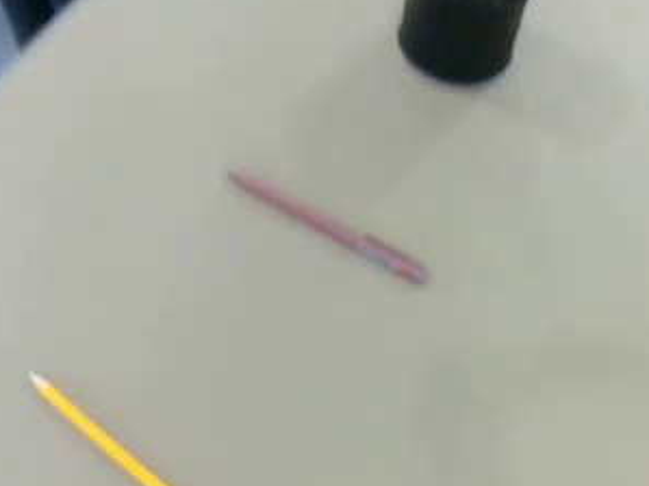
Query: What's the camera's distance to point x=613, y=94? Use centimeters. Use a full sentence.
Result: The camera is separated from point x=613, y=94 by 53.7 cm.
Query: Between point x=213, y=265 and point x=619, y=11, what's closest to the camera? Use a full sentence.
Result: Of point x=213, y=265 and point x=619, y=11, the camera is closer to point x=213, y=265.
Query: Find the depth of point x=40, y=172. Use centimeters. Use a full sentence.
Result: The camera is separated from point x=40, y=172 by 50.9 cm.
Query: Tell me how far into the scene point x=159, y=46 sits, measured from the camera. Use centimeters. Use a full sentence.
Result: Point x=159, y=46 sits 54.9 cm from the camera.
